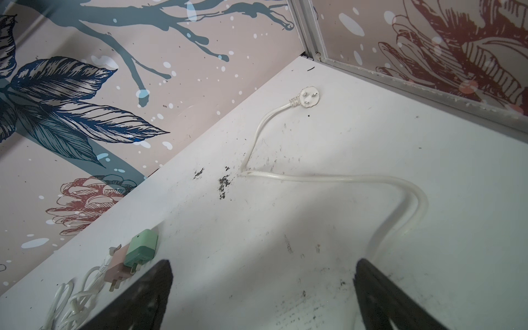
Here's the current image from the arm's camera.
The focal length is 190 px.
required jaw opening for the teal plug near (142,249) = 4.8 cm
